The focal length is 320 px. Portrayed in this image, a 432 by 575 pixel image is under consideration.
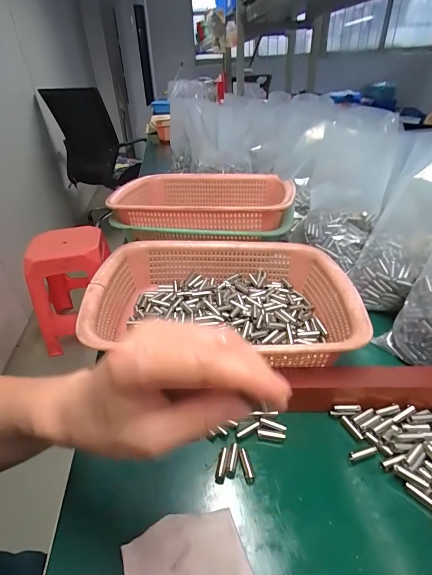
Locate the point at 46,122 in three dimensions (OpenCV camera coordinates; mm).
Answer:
(-995, -972, 1884)

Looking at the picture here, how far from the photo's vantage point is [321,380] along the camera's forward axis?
1.016ft

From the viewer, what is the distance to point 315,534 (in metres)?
0.24

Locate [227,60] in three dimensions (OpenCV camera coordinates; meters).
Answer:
(0.058, -1.119, 1.583)

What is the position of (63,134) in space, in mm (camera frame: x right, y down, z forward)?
(-918, -924, 1929)

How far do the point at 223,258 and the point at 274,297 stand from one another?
95 millimetres

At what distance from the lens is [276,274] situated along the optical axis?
485mm

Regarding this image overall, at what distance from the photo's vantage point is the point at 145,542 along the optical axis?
0.23 meters

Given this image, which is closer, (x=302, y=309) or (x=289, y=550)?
(x=289, y=550)

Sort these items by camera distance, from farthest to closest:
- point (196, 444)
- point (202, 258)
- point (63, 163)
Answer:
point (63, 163), point (202, 258), point (196, 444)

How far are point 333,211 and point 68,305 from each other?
1.56m

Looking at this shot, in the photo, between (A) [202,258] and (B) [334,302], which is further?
(A) [202,258]

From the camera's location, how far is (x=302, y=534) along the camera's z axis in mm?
237

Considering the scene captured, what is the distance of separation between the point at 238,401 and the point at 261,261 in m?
0.34

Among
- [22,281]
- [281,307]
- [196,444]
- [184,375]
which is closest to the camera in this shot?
[184,375]

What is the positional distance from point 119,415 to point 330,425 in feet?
0.76

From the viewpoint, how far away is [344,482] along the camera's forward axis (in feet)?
0.88

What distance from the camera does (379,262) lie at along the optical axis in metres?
0.42

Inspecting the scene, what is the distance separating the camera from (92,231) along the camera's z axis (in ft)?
4.72

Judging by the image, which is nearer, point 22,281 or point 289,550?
point 289,550

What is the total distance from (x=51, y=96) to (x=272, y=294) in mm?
1990

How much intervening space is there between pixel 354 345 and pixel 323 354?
0.106 ft

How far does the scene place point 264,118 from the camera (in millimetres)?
800
